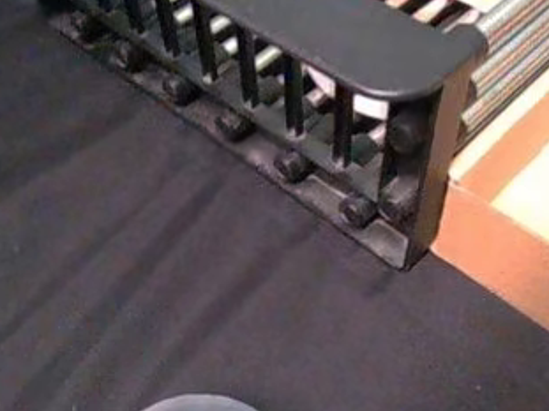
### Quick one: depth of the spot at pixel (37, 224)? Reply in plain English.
I'd say 26.2 centimetres.

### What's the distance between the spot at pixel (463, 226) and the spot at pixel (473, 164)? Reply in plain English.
They're about 2.0 centimetres apart.

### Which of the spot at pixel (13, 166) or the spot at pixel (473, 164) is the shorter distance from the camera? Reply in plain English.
the spot at pixel (473, 164)

